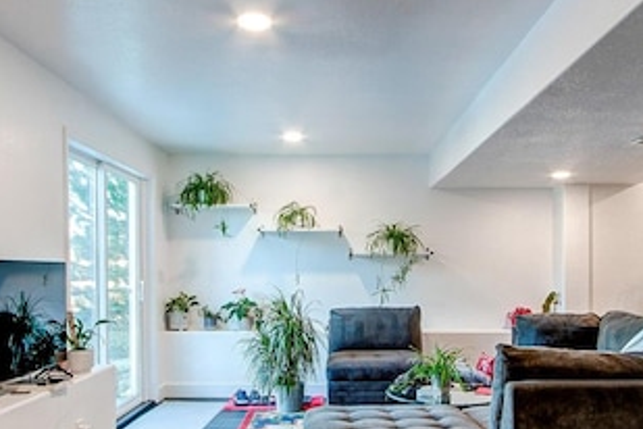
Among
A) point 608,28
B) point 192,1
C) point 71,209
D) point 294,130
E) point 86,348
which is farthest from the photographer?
point 294,130

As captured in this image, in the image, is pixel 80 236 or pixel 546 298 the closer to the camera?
pixel 80 236

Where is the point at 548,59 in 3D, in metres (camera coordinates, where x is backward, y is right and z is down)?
(-2.76, 0.98, -0.66)

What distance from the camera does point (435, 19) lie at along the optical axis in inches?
113

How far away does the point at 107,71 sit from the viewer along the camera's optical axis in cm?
373

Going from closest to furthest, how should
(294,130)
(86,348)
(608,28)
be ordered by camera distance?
(608,28) < (86,348) < (294,130)

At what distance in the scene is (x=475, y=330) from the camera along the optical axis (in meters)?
6.29

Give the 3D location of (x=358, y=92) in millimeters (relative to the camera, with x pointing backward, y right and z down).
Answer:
(-4069, 242, -759)

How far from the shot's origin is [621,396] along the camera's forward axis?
8.33 feet

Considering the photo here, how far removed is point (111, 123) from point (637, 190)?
485 cm

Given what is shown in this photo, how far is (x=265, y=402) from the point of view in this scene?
225 inches

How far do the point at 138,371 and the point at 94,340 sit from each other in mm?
1220

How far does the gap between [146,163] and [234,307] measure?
5.18ft

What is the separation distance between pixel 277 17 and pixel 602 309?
15.2ft

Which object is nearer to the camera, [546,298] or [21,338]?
[21,338]

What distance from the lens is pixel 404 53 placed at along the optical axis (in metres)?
3.31

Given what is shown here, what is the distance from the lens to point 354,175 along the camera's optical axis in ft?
21.2

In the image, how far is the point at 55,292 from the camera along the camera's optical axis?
3371 millimetres

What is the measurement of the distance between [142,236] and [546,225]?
393cm

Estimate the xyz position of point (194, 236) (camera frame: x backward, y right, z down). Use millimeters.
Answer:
(-6440, -1267, 233)

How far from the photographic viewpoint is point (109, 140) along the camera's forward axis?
4.74 metres

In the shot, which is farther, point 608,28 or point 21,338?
point 21,338

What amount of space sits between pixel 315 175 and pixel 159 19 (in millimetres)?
3628
